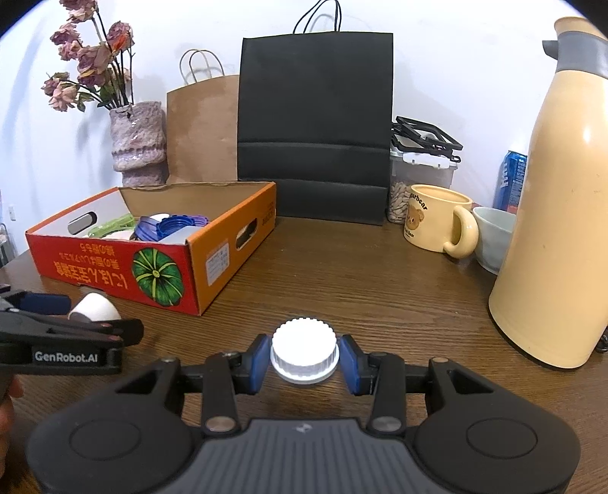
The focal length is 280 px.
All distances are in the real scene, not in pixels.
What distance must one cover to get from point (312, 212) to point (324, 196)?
3.4 cm

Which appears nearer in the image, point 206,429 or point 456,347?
point 206,429

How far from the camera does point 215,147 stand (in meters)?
0.485

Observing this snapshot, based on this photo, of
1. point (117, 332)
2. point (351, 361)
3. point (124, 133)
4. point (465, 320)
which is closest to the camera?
point (351, 361)

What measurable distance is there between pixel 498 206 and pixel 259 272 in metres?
0.490

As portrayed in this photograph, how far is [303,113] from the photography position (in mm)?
395

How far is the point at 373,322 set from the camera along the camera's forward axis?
23.7 centimetres

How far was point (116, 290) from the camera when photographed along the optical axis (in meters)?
0.245

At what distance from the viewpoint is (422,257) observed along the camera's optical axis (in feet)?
1.138

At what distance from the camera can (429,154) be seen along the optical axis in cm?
38.4

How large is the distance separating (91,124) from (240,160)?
23.87 inches

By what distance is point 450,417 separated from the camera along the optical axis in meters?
0.054

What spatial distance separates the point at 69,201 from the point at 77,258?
32.53 inches

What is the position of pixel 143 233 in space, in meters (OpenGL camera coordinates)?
(-0.191, 0.048, -0.291)

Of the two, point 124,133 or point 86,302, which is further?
point 124,133

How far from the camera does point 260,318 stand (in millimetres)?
238

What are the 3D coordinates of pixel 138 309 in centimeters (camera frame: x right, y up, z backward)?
(-16.2, -3.4, -23.9)

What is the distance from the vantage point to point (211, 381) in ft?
0.251

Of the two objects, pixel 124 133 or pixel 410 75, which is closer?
pixel 410 75

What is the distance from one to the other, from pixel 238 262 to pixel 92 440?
268mm

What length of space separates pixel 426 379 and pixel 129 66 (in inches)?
33.23

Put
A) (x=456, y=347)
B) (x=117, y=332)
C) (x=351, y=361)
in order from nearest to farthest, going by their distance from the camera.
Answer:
(x=351, y=361), (x=117, y=332), (x=456, y=347)

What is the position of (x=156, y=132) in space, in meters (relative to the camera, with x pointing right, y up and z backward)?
(-0.325, 0.309, -0.497)
